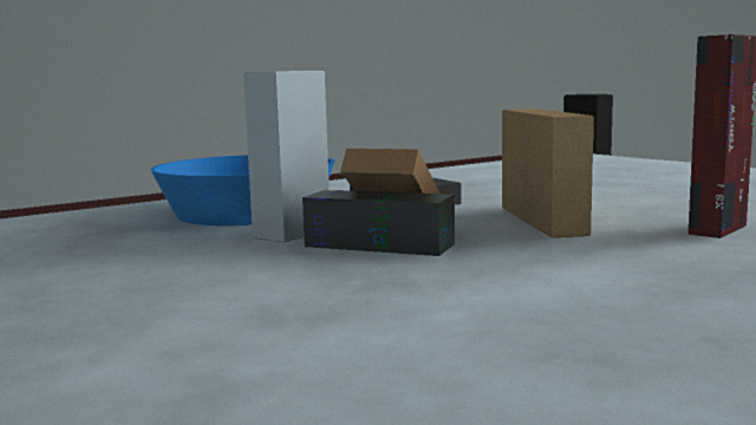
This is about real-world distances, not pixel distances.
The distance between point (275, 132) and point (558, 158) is 18 cm.
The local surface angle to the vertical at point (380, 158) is 38°.
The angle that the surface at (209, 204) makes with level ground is 66°.
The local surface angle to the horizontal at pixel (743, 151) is 90°.
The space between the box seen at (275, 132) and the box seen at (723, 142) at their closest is 23 cm.
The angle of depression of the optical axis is 10°.
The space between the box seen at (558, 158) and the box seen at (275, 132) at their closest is 14 cm.
